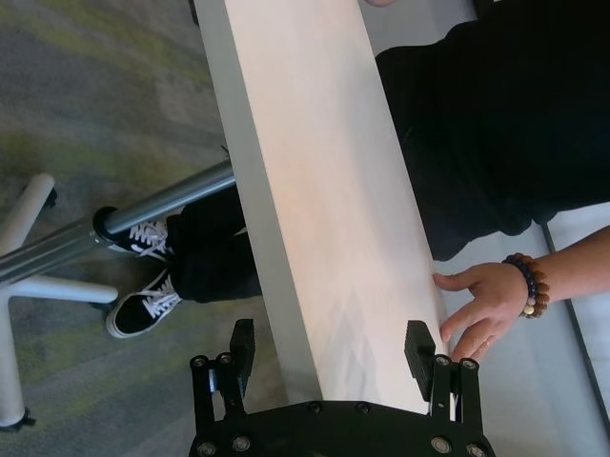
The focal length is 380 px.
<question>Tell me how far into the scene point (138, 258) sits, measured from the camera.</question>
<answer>Point (138, 258) is at a depth of 102.3 centimeters.</answer>
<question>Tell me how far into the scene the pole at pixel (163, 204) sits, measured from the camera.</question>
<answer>The pole at pixel (163, 204) is at a depth of 43.6 centimeters.</answer>
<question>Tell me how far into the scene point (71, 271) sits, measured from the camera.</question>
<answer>Point (71, 271) is at a depth of 85.6 centimeters.</answer>
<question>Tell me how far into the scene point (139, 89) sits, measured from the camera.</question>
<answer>Point (139, 89) is at a depth of 118.6 centimeters.</answer>
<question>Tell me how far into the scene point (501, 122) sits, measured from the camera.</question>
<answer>Point (501, 122) is at a depth of 50.0 centimeters.</answer>
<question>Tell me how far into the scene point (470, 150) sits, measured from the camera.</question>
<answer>Point (470, 150) is at a depth of 54.2 centimeters.</answer>
